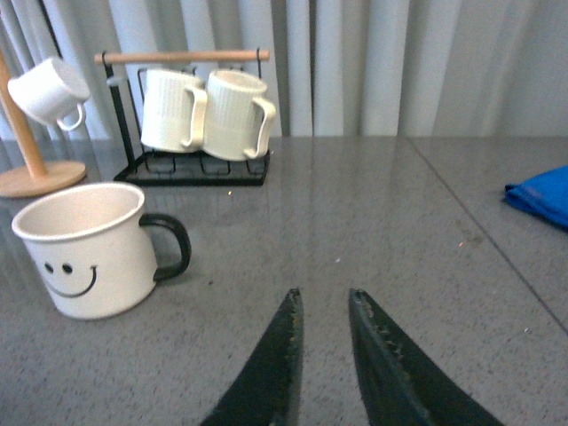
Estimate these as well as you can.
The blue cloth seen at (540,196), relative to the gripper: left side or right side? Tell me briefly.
Looks like right.

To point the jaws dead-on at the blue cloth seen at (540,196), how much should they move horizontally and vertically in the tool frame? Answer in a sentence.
You'd move 28.5 cm to the right and 11.1 cm down.

